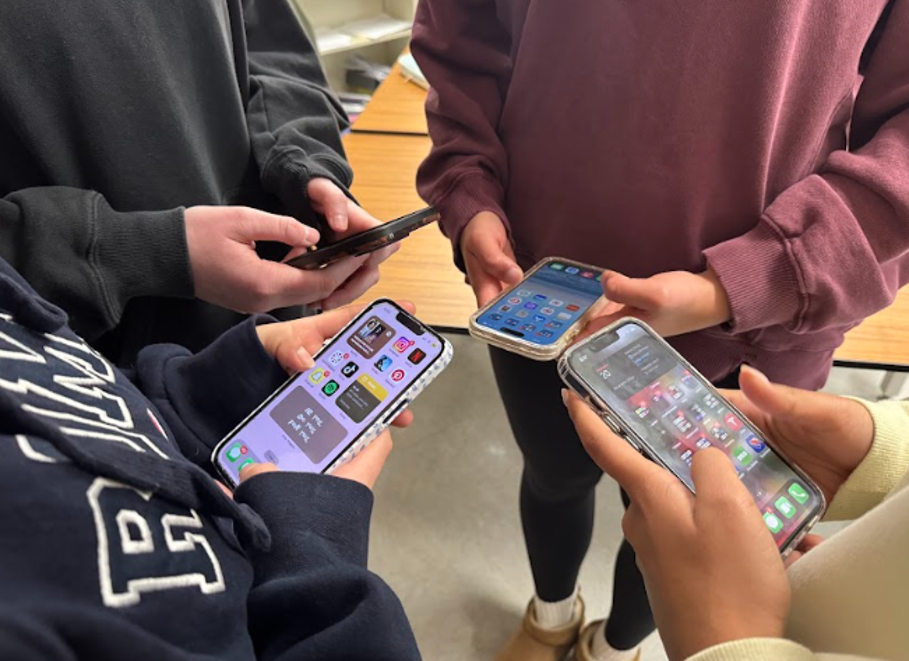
Prompt: quick q: the smartphone at [684, 422] under 70 cm from the cam?
Response: yes

Prompt: Estimate how far from the lens the clear phone case at [643, 446] is. (Unit: centimetres) Tell me briefly.
Response: Depth: 34.6 cm.

Prompt: I need to know: is the point at [387, 405] over 81 cm from the camera?
Response: no

Prompt: What is the depth value of the point at [711, 432], in centimetres? Tell me briefly.
Response: Around 36.0 cm.

